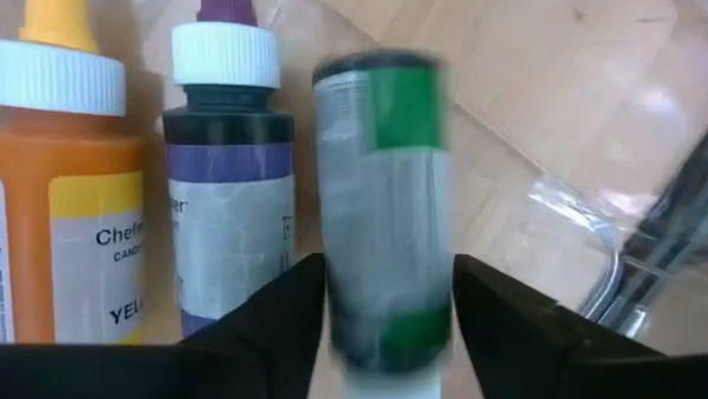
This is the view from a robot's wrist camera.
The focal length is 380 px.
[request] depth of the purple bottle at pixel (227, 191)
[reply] About 9.3 cm.
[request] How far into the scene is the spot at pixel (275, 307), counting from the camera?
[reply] About 7.1 cm.
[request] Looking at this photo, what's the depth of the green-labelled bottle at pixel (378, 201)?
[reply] About 8.6 cm.
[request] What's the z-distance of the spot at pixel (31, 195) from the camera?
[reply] About 8.0 cm.
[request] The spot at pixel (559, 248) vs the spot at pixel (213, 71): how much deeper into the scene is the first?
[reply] About 7.8 cm.
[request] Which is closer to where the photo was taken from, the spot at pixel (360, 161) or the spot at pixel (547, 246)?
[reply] The spot at pixel (360, 161).
